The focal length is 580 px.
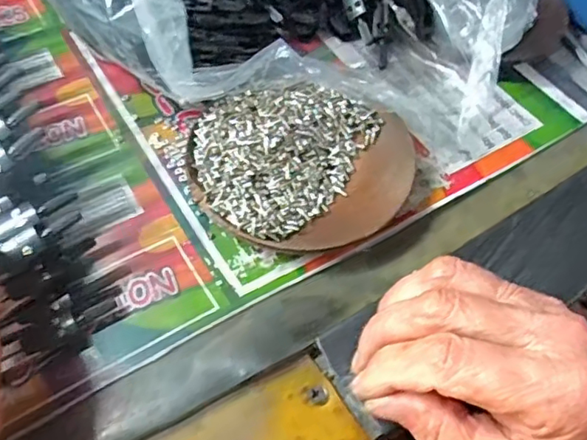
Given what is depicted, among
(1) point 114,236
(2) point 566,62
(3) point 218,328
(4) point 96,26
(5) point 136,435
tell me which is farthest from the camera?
(2) point 566,62

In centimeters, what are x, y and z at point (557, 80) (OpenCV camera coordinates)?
(16.5, -8.8, 36.5)

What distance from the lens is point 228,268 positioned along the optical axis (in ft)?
0.911

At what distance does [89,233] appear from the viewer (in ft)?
0.938

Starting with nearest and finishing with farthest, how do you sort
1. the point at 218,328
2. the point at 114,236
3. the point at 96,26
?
the point at 218,328, the point at 114,236, the point at 96,26

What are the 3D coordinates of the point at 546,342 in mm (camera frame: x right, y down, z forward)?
(86, 42, 197)

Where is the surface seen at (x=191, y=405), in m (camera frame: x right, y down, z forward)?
(-0.042, 0.077, 0.240)

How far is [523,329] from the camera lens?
0.661ft

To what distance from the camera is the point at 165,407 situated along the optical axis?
0.239 m

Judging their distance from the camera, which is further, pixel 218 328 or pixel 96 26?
pixel 96 26

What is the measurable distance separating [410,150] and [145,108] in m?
0.151

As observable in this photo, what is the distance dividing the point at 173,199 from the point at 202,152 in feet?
0.094

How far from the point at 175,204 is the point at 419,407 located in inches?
6.19

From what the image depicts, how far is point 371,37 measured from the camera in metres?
0.363

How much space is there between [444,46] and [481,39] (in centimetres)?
2.6

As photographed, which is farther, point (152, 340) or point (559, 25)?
point (559, 25)

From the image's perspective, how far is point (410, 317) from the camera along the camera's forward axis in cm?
21.3

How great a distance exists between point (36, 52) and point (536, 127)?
0.993 feet

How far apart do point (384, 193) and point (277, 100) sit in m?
0.075

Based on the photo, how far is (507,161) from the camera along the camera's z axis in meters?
0.323

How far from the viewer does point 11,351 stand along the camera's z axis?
9.54 inches

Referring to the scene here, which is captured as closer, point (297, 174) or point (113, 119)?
point (297, 174)

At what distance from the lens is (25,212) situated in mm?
255
